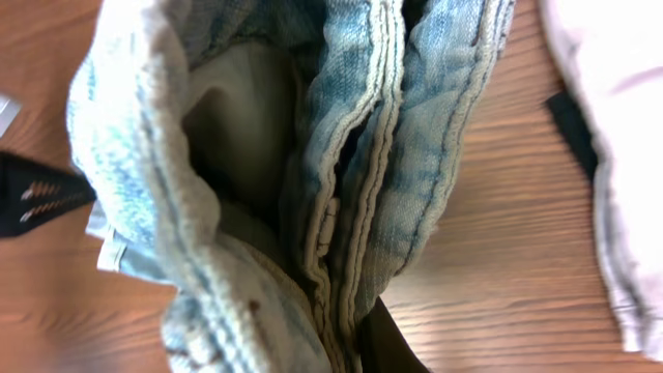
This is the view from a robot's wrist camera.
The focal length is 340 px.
[request] Out of pixel (x=641, y=44) and pixel (x=476, y=225), which one is the farther away?
a) pixel (x=476, y=225)
b) pixel (x=641, y=44)
[reply] a
[request] distance camera pixel (x=657, y=202)
a) 37 mm
b) 243 mm
c) 70 mm
d) 130 mm
[reply] b
[request] Please give distance of pixel (x=641, y=44) from pixel (x=476, y=225).
a) 62 mm
b) 104 mm
c) 290 mm
d) 173 mm
[reply] d
